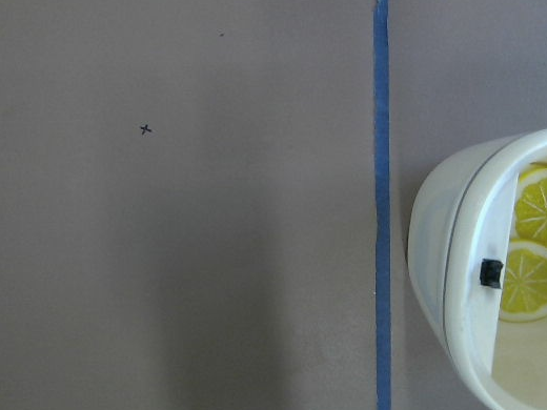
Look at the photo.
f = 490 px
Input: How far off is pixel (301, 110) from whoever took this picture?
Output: about 0.338 m
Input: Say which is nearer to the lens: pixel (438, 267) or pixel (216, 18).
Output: pixel (438, 267)
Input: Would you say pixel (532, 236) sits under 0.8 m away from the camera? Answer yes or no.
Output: yes
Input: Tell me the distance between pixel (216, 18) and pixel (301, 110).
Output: about 0.088 m
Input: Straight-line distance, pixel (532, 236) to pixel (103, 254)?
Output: about 0.300 m
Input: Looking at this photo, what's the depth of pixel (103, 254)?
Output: about 0.360 m
